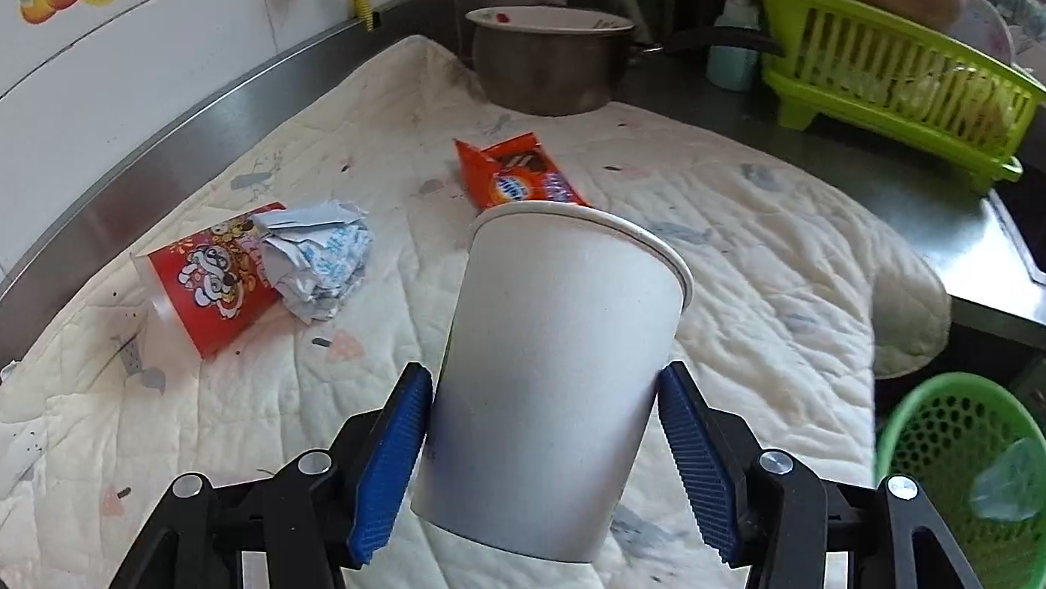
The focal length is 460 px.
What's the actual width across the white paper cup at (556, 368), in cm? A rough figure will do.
Around 6cm across.
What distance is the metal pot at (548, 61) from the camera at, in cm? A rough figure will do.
The metal pot at (548, 61) sits about 43cm away.
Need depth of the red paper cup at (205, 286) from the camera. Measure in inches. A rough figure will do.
About 9in from the camera.
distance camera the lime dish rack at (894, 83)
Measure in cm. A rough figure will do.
Somewhere near 39cm.
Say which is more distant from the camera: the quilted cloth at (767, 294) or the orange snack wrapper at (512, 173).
The orange snack wrapper, it's more distant.
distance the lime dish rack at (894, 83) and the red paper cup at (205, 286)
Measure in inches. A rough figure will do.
Around 26in, point to point.
